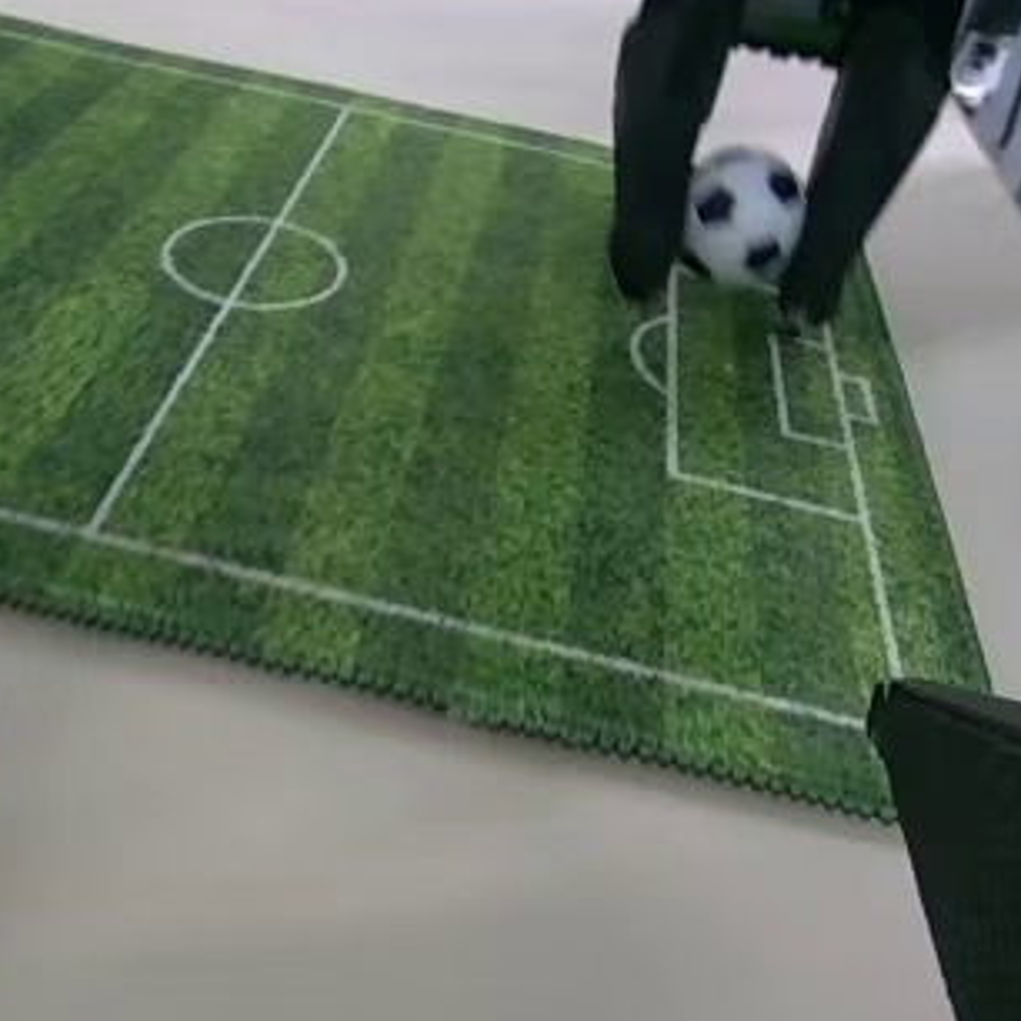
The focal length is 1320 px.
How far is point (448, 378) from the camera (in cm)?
22.0
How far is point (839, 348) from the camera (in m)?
0.25
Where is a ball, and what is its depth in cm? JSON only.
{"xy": [735, 218], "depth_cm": 22.6}
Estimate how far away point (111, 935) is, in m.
0.13
